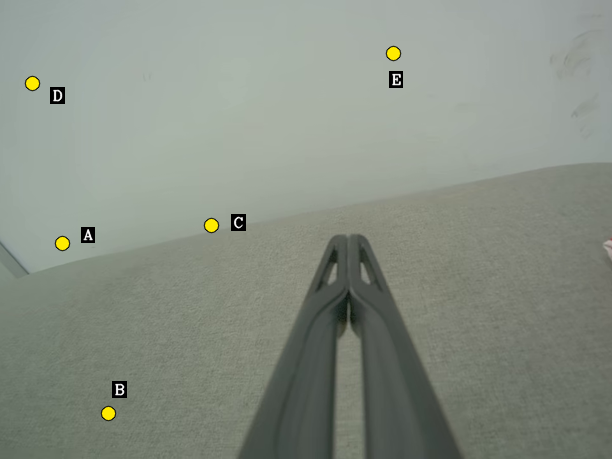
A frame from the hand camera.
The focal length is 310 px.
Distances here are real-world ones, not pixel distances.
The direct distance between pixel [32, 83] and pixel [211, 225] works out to 43.4 centimetres.
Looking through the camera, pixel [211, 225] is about 73.6 centimetres away.
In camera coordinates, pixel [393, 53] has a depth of 49.9 centimetres.
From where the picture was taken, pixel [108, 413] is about 25.3 centimetres away.
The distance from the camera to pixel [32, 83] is 64.8 centimetres.
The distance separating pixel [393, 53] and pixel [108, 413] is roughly 57.7 centimetres.
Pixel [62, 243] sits 86.4 centimetres from the camera.
